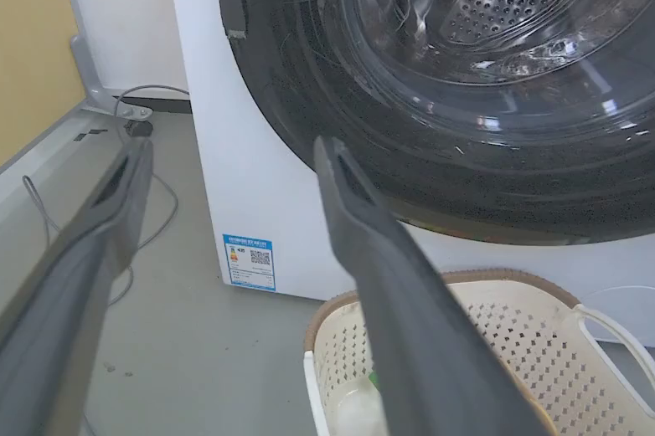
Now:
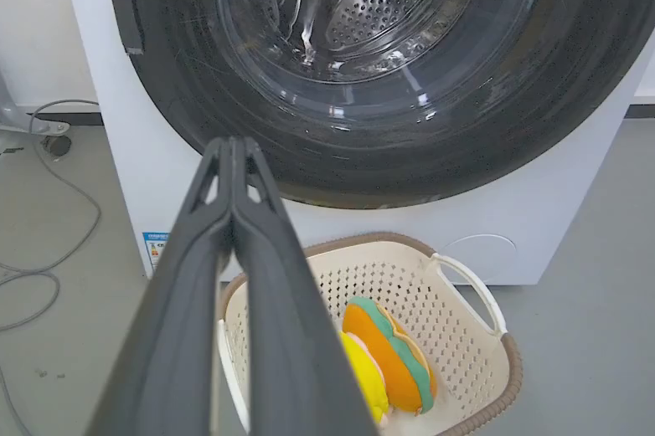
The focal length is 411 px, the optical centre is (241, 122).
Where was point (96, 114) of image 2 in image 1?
[184, 101]
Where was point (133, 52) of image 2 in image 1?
[235, 35]
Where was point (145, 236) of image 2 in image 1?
[225, 238]
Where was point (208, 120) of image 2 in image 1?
[308, 117]
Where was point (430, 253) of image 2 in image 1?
[572, 302]
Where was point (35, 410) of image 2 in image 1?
[100, 407]
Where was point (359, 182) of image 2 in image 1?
[493, 208]
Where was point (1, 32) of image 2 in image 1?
[93, 14]
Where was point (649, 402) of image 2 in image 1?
out of view
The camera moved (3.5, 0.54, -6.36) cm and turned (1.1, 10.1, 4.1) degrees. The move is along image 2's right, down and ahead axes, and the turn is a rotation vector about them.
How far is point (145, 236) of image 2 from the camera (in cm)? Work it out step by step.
Match in image 1: (225, 238)
Lens distortion: small
Without the rotation = (225, 238) rotated by (-1.1, -10.1, -4.1) degrees = (160, 253)
Shift in y = 253 - 236 = 17 px
Pixels from centre = 253 - 122 = 131 px
Depth = (focal length × move down - pixels from centre × move ahead) / shift = (411 × 0.54 - 131 × (-6.36)) / 17 = (221.94 - (-833.16)) / 17 = 1055.1 / 17 = 62.1 cm
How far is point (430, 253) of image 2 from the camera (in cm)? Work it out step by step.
Match in image 1: (572, 302)
Lens distortion: too large to triangulate
Depth by eye ≈ 53.2 cm
